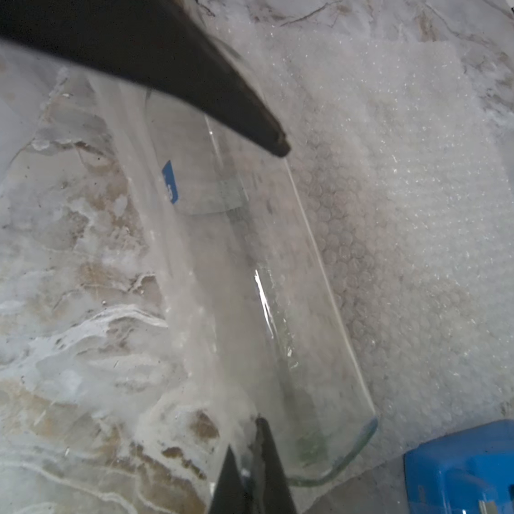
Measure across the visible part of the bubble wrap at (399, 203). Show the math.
True size ≈ 31.2 cm
Edges: (355, 37), (459, 427)
Size in the image = √((459 − 355)² + (427 − 37)²) = 404 px
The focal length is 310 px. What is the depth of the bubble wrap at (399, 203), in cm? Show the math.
Distance from the camera = focal length × true size / size in the image = 310 × 31.2 / 404 = 23.9 cm
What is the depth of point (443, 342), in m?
0.221
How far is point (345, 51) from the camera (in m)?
0.274
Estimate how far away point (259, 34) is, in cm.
24.9
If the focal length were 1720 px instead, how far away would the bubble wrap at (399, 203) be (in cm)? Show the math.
Distance from the camera = focal length × true size / size in the image = 1720 × 31.2 / 404 = 132.8 cm
